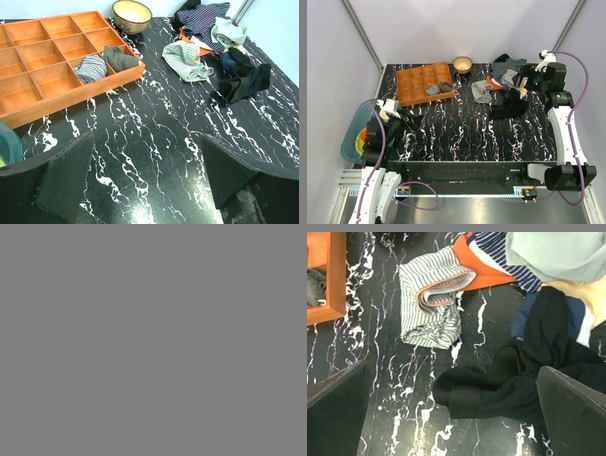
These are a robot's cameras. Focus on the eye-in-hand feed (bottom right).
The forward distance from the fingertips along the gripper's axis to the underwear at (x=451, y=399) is 10cm.
